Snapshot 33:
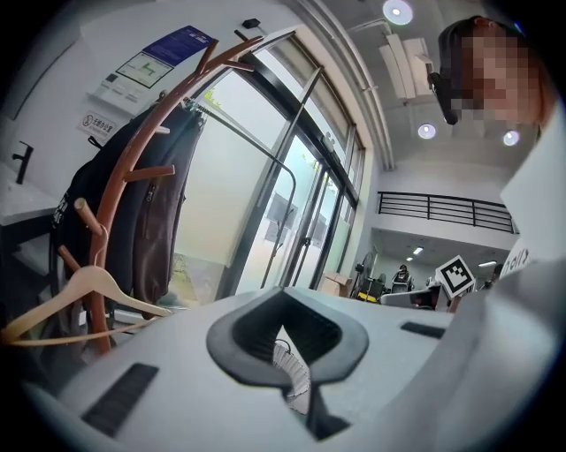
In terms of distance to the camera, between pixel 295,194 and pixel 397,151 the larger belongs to pixel 397,151.
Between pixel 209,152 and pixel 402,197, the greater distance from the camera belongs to pixel 402,197.
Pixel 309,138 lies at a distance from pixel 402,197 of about 3.70 m.
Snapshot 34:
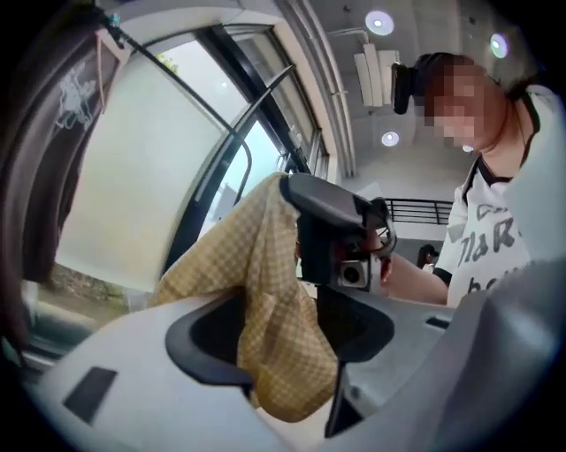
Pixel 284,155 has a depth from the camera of 1.67 m.
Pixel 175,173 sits 0.67 m from the camera.
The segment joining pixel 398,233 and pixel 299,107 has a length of 4.02 m.
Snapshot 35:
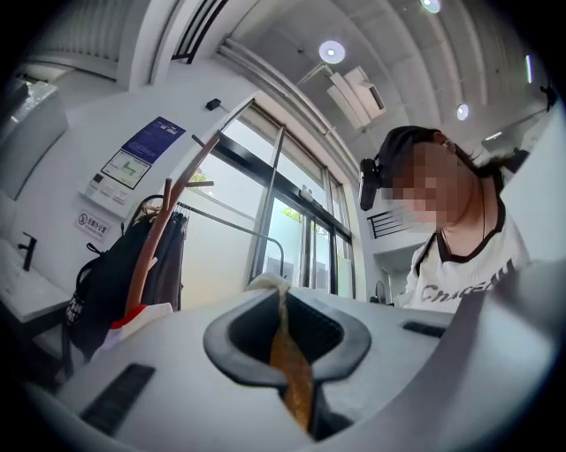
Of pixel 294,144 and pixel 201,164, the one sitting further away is pixel 294,144.
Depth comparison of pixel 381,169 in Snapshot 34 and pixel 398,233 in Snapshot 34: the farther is pixel 381,169 in Snapshot 34.
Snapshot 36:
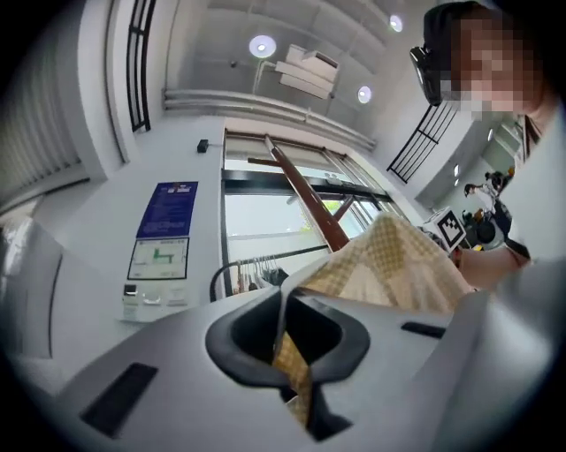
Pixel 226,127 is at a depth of 2.38 m.
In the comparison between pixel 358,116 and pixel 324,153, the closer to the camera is pixel 324,153.
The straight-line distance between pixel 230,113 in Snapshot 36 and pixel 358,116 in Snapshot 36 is 4.62 m.
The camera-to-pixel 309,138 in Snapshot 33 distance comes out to 1.67 m.
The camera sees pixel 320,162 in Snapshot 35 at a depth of 3.54 m.
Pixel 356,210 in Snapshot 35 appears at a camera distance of 3.33 m.
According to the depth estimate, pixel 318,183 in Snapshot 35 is 3.17 m from the camera.
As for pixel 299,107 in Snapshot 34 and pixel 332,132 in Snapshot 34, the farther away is pixel 332,132 in Snapshot 34.
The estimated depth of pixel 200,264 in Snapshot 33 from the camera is 1.01 m.
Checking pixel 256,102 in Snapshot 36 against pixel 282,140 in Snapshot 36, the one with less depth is pixel 256,102 in Snapshot 36.
